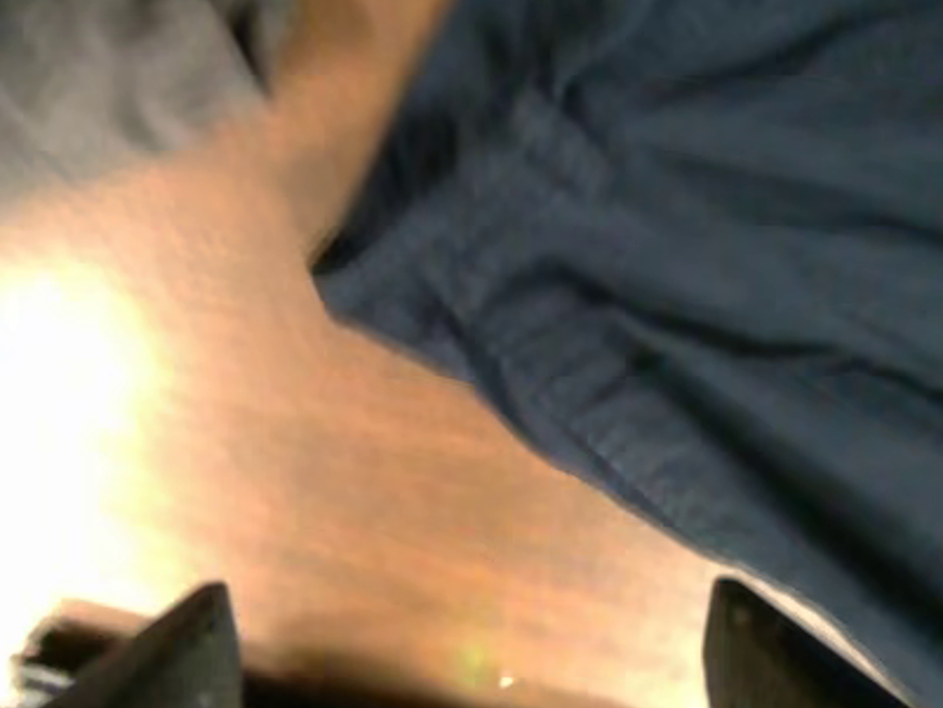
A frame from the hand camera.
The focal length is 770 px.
Need to align with the garment @ 791,217: what's my horizontal and vertical correction? A rough figure will do. Answer in a sentence.
To point right at the garment @ 791,217, I need to shift 0.09 m to the right and 0.01 m up.

how far till the fingertips are even with the garment @ 791,217
A rough figure will do. Answer in a sentence.
Only counting the approach direction, the garment @ 791,217 is forward of the fingertip plane by 0.15 m.

